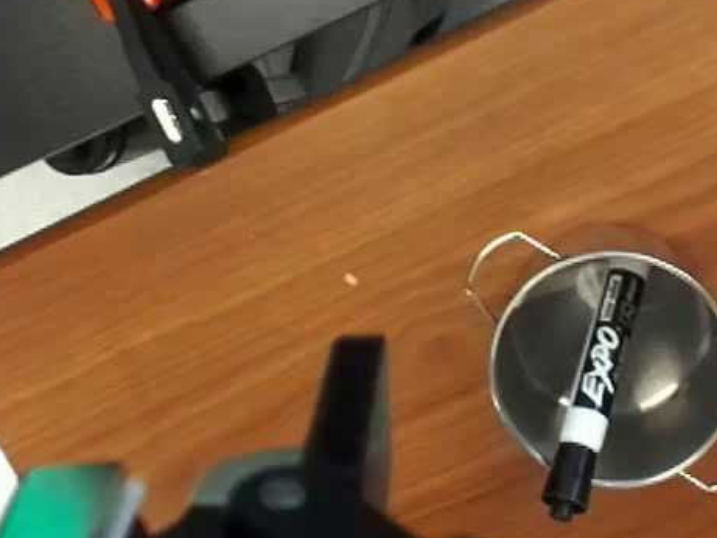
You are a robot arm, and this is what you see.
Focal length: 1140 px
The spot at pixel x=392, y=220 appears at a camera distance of 0.51 metres.
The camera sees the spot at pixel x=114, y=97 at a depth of 0.55 metres.
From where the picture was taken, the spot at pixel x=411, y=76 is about 0.49 metres away.
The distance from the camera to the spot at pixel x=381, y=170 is 0.50 metres.
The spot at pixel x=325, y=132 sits 0.51 metres from the camera.
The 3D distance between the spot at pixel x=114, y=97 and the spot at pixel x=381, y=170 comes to 0.13 metres.
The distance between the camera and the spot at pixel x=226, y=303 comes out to 0.53 metres.
